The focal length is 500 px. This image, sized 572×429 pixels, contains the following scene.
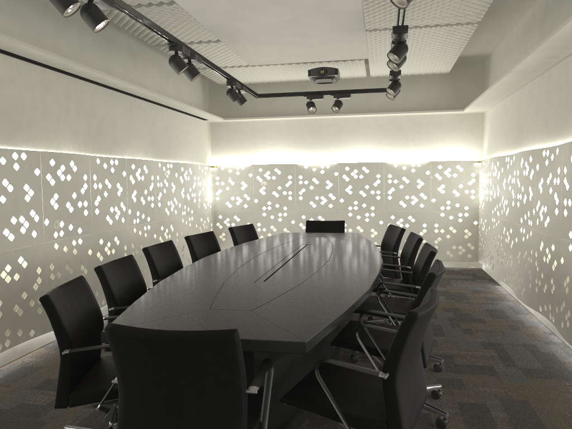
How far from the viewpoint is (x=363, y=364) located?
125 inches

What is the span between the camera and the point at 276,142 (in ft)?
22.7

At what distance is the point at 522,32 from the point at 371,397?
13.6 ft

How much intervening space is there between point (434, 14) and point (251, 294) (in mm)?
2909

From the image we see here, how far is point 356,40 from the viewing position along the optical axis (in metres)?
3.46

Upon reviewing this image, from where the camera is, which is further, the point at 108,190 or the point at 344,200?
the point at 344,200

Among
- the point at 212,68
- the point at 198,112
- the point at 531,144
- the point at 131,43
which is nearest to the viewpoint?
the point at 212,68

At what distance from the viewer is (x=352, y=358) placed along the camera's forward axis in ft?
10.5

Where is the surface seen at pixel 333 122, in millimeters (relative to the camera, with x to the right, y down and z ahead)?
(644, -1254, 6761)

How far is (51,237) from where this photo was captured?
3.63 metres

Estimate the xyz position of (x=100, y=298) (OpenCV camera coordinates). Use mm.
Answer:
(-1591, 720, 4245)

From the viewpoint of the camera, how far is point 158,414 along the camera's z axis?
1515 mm

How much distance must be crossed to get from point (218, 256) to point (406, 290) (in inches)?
54.9

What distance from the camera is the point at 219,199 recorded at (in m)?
7.00

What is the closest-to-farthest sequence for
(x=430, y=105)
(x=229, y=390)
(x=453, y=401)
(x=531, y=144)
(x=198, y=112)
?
(x=229, y=390) → (x=453, y=401) → (x=531, y=144) → (x=198, y=112) → (x=430, y=105)

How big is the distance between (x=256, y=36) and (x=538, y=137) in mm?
2504

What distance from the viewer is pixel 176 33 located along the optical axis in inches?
173

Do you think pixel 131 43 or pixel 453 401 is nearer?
pixel 453 401

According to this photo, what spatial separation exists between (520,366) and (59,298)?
2.70 meters

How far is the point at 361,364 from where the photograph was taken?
317 centimetres

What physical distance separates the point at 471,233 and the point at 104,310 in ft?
14.8

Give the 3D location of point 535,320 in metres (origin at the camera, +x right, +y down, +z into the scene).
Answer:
(2.06, 0.88, 4.09)

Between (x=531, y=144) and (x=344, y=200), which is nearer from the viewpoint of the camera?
(x=531, y=144)
